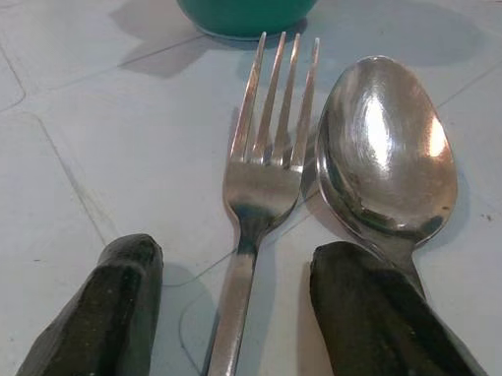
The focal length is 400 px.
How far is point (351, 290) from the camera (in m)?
0.086
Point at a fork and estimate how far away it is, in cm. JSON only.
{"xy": [263, 179], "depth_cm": 12.0}
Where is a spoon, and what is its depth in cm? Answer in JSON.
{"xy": [387, 174], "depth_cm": 11.4}
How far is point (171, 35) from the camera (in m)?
0.188
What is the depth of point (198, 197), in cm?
12.1
